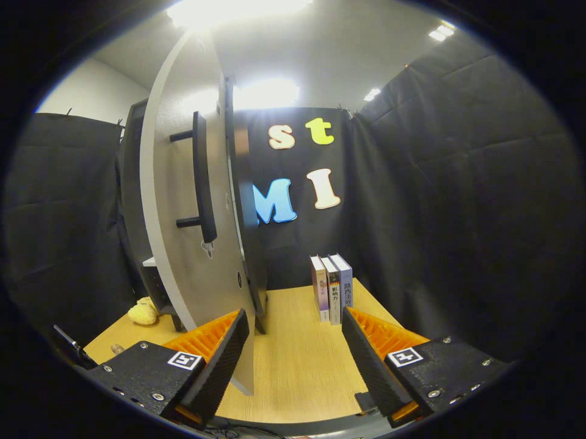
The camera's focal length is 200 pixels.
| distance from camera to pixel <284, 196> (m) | 1.099 |
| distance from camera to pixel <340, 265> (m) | 0.517 |
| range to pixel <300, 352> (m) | 0.402 |
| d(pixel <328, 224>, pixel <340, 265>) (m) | 0.605 |
